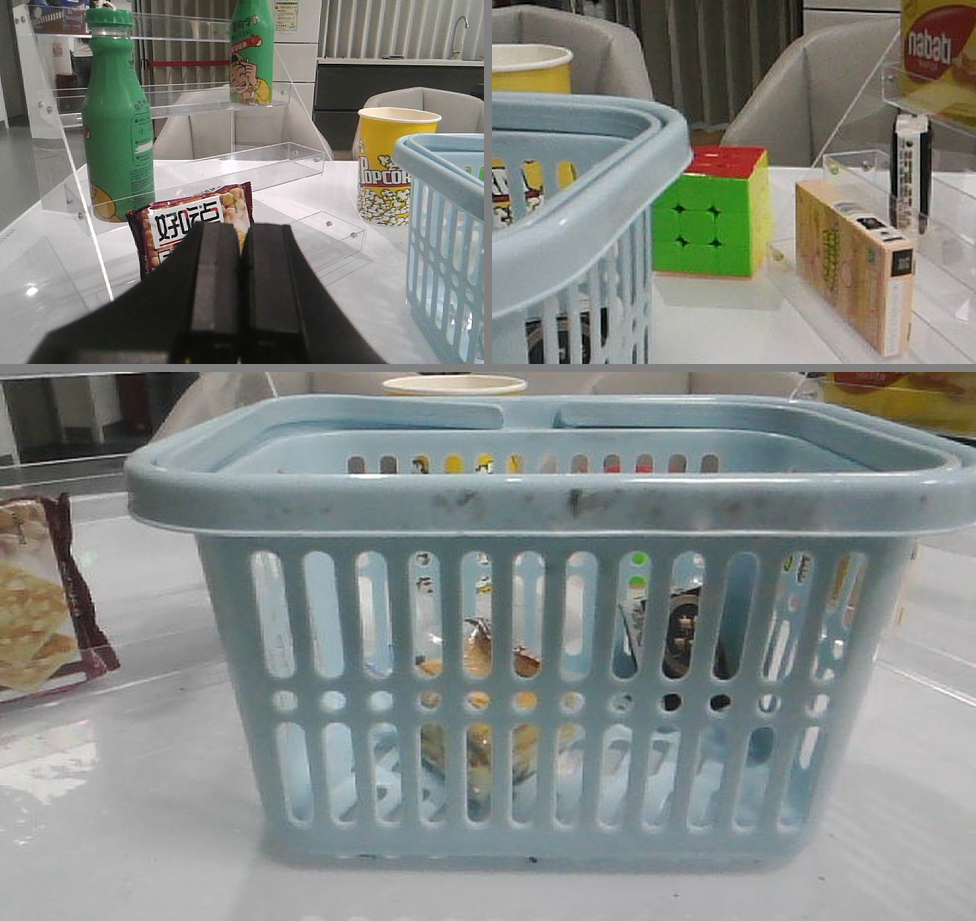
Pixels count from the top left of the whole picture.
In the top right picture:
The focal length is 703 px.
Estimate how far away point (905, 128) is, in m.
0.485
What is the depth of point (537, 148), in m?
0.371
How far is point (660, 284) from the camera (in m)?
0.602
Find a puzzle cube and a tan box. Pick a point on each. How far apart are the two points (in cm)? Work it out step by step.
Puzzle cube: at (710, 214), depth ≈ 58.5 cm
Tan box: at (855, 261), depth ≈ 51.2 cm
Gap across the image ≈ 12.5 cm
Depth gap = 58.5 - 51.2 = 7.3 cm
Total distance = sqrt(gap across the image^2 + depth gap^2) = sqrt(12.5^2 + 7.3^2) = 14.5 cm
